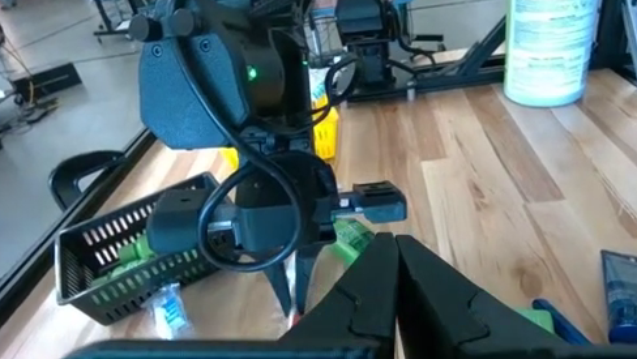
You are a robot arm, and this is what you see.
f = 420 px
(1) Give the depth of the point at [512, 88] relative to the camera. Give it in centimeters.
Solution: 57.5 centimeters
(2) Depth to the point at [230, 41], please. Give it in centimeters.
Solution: 22.4 centimeters
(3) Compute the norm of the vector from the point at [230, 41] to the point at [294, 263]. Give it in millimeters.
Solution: 179 millimeters
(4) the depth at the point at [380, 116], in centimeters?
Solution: 62.9 centimeters
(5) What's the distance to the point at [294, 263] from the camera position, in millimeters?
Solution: 335 millimeters
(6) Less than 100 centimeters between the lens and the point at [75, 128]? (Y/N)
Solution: N
